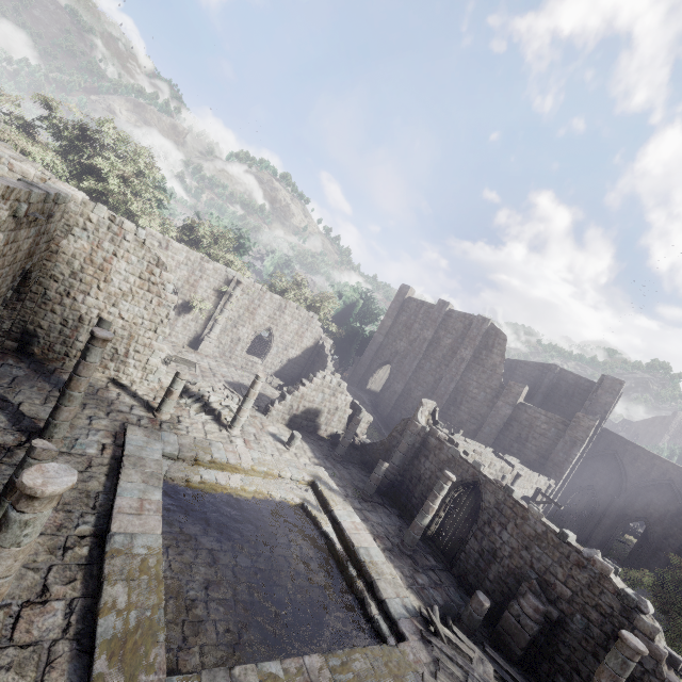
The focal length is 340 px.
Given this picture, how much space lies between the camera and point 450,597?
13828 millimetres

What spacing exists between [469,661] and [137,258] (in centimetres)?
1970

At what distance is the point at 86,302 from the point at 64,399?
6.57 m

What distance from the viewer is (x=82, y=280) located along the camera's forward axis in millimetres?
14750

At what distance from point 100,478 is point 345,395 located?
49.9 ft

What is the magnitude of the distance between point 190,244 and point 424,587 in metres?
29.0

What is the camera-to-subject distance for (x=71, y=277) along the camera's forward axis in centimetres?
1455

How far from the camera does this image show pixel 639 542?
2880cm

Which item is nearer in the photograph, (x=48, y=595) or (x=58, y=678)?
(x=58, y=678)

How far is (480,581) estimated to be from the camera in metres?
14.6

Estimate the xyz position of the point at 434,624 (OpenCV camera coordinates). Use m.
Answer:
(2.98, 9.07, 10.89)

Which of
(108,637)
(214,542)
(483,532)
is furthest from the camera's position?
(483,532)

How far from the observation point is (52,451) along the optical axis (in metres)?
7.41

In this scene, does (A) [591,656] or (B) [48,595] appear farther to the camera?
(A) [591,656]

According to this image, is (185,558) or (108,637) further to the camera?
(185,558)

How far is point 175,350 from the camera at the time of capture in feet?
80.7

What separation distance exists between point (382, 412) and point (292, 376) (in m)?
9.75

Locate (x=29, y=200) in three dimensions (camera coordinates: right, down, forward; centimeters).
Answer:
(-840, -378, 919)

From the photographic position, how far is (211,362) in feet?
85.3

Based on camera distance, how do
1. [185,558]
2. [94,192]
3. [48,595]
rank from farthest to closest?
[94,192] > [185,558] > [48,595]

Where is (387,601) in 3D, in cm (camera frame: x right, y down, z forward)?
(152, 854, 1118)

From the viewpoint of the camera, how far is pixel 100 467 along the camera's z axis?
1073 centimetres

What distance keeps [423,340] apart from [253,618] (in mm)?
27606
